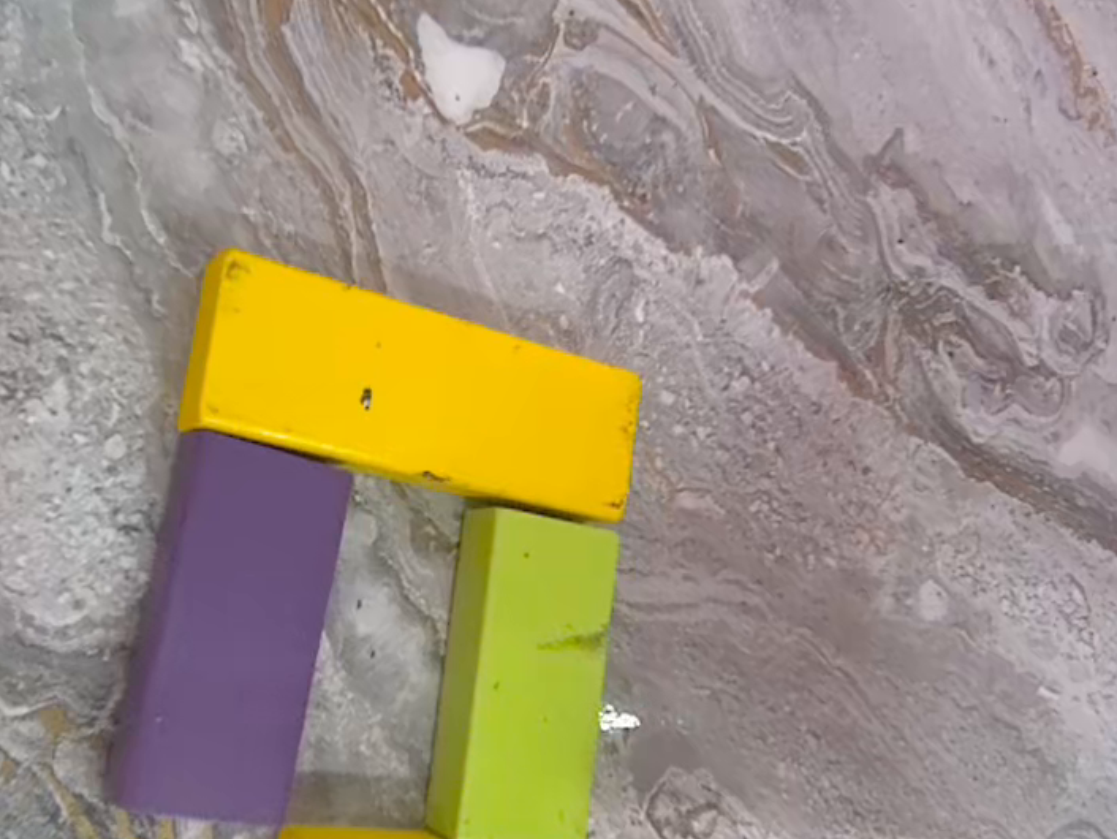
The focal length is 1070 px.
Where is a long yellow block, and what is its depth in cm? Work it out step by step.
Pixel: (347, 375)
Edges: (394, 477), (434, 312)
Apparent span = √((434 − 394)² + (477 − 312)²) = 170 px
Real span ≈ 3.0 cm
Distance = focal length × real span ÷ apparent span = 1070 × 3.0 ÷ 170 = 18.9 cm
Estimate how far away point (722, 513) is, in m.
0.25
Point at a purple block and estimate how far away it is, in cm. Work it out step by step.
Pixel: (252, 513)
Edges: (145, 615), (317, 650)
Apparent span = √((317 − 145)² + (650 − 615)²) = 176 px
Real span ≈ 3.0 cm
Distance = focal length × real span ÷ apparent span = 1070 × 3.0 ÷ 176 = 18.2 cm
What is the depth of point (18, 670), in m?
0.18
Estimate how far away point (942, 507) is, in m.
0.28
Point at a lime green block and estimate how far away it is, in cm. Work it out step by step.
Pixel: (537, 567)
Edges: (444, 671), (602, 689)
Apparent span = √((602 − 444)² + (689 − 671)²) = 159 px
Real span ≈ 3.2 cm
Distance = focal length × real span ÷ apparent span = 1070 × 3.2 ÷ 159 = 21.5 cm
